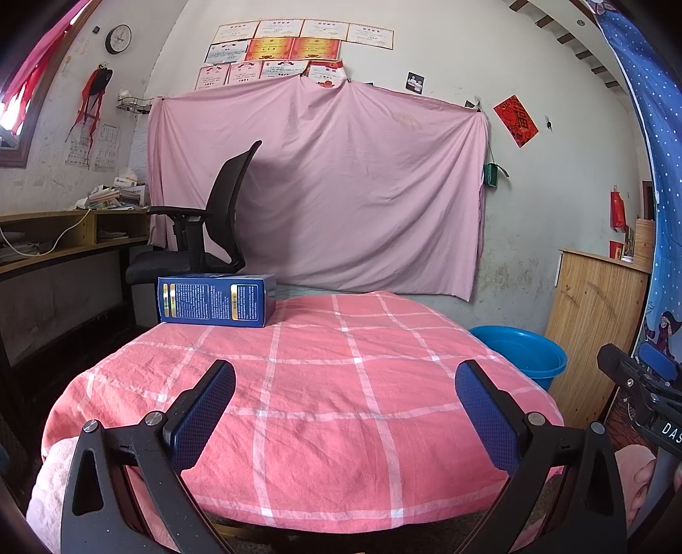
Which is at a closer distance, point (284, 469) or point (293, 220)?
point (284, 469)

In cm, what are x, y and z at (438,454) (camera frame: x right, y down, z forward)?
(7.9, 13.6, 17.3)

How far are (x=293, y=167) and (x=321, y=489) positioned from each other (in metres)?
1.30

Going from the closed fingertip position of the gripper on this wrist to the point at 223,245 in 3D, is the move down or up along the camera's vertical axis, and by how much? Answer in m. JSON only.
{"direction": "up", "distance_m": 0.228}

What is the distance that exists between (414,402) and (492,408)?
0.595ft

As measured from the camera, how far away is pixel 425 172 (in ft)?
4.12

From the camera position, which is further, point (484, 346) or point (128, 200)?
point (128, 200)

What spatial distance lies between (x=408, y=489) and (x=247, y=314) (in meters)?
0.32

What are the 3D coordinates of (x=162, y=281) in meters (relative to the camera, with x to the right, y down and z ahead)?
(-0.293, -0.010, 0.354)

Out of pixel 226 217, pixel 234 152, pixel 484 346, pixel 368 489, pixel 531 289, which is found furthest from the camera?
pixel 531 289

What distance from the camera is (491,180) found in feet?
4.03

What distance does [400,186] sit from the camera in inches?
49.77

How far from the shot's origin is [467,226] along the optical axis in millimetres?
1314

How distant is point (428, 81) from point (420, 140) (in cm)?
46.9

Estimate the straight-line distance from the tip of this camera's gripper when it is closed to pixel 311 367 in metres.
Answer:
0.18

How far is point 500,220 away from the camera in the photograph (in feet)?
4.55

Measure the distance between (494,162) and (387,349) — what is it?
1.57 metres

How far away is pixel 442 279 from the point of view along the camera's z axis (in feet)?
4.62

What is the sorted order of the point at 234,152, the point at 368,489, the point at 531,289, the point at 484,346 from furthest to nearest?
1. the point at 531,289
2. the point at 234,152
3. the point at 484,346
4. the point at 368,489

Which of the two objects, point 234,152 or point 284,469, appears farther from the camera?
point 234,152

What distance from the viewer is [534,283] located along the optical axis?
4.975 ft

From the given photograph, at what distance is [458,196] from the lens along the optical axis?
1.29 metres

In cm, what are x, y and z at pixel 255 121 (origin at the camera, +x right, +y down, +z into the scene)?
(-44.6, -85.6, 110.1)

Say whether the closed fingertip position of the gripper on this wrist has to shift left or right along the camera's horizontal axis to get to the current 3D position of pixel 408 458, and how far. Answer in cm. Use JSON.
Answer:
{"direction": "right", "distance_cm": 5.2}

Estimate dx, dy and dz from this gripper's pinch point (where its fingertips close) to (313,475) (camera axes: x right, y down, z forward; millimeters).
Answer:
(-22, 107, 29)

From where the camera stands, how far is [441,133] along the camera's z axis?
1200mm

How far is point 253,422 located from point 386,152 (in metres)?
1.35
